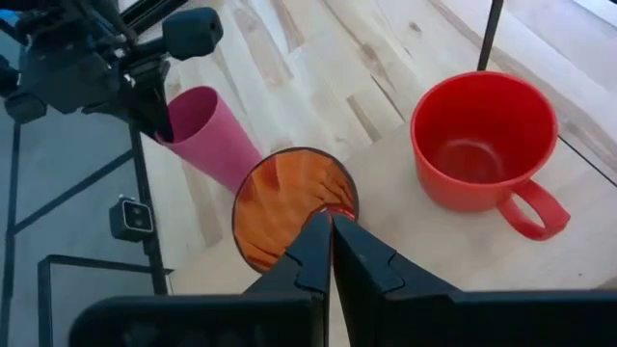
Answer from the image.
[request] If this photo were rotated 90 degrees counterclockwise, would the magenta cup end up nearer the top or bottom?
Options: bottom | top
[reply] bottom
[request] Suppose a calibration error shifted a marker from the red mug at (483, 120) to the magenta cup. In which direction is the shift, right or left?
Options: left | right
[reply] left
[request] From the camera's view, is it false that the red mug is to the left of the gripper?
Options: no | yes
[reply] yes
